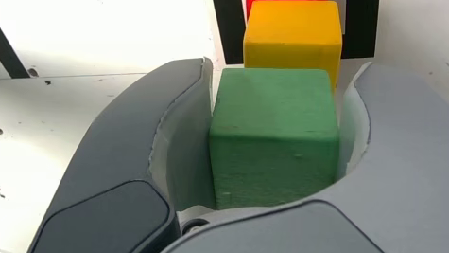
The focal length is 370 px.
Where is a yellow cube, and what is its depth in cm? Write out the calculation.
Pixel: (291, 34)
Edges: (244, 34), (341, 45)
Size in pixels = √((341 - 244)² + (45 - 34)²) = 98 px
Physical size ≈ 4.0 cm
Distance from the camera = focal length · physical size / size in pixels = 370 · 4.0 / 98 = 15.1 cm
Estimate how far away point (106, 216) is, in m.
0.069
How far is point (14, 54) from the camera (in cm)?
29.4
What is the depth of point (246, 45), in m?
0.155
